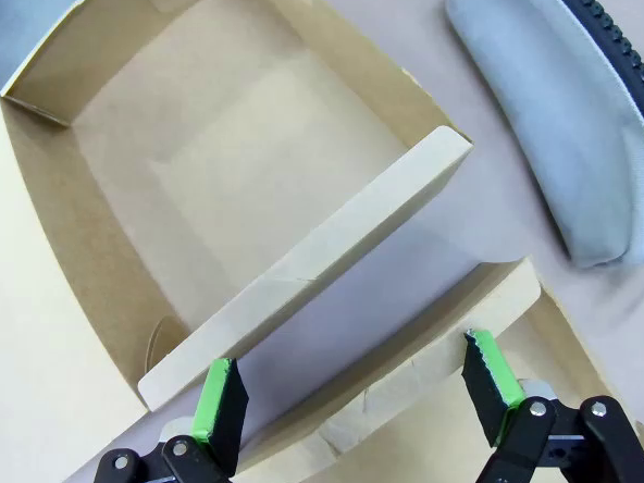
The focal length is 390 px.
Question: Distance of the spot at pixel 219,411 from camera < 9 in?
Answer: Yep.

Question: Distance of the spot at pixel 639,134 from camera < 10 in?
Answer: Yep.

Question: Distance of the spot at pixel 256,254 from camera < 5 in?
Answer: Nope.

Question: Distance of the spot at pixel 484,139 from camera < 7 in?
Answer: Nope.

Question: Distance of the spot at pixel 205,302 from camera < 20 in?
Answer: Yep.

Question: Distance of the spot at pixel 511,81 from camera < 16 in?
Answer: Yep.

